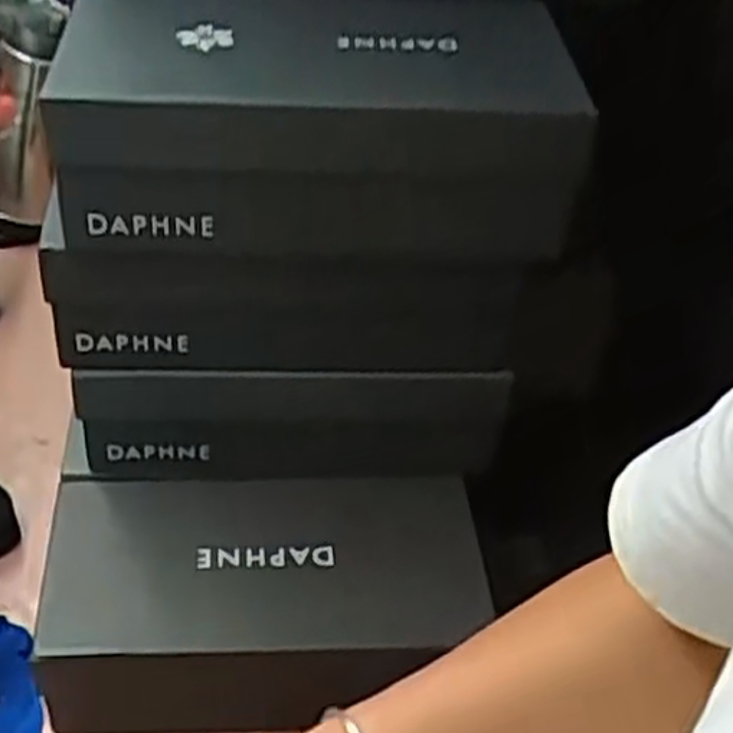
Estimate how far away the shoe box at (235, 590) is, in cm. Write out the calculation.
Endpoints: (37, 610), (493, 607)
Real span: about 31.9 cm
Span in the image = sqrt((493 - 37)^2 + (610 - 607)^2) = 456 px
Focal length: about 1050 px
Depth = focal length * real span / span in the image = 1050 * 31.9 / 456 = 73.5 cm
